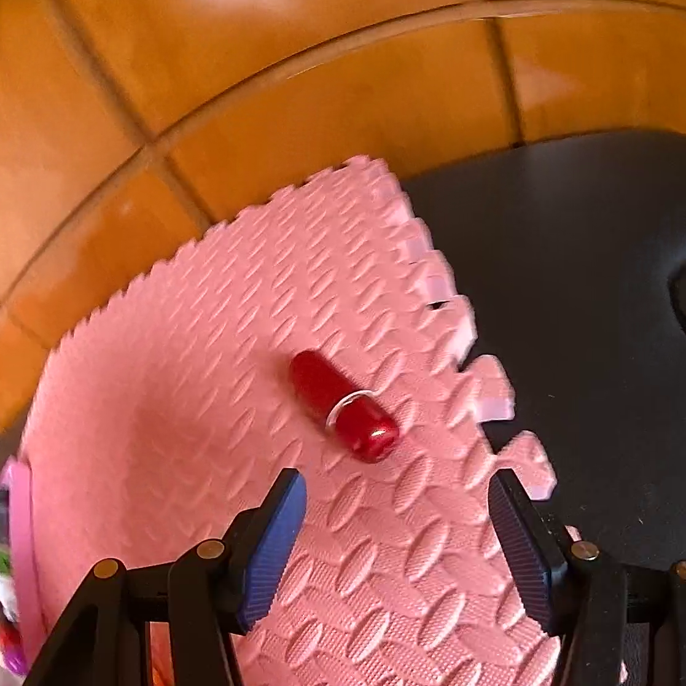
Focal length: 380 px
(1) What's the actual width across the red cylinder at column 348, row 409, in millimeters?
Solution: About 23 mm, judging by the image.
